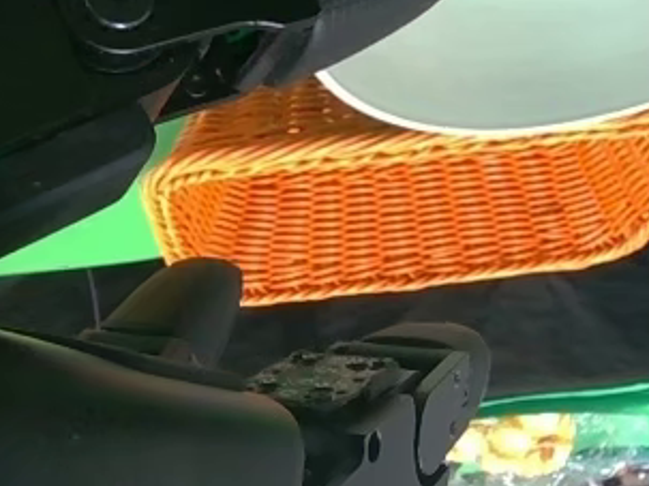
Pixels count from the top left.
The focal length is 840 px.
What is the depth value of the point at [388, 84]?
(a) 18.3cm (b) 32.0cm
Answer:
(b) 32.0cm
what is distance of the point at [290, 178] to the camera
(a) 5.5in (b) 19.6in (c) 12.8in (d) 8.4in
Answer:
(b) 19.6in
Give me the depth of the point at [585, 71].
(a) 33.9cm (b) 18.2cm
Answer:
(a) 33.9cm
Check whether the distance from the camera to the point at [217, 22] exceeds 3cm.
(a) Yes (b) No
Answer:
(a) Yes
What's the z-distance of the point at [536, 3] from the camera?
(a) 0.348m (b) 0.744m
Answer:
(a) 0.348m
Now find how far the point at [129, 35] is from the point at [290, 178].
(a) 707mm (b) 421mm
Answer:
(b) 421mm
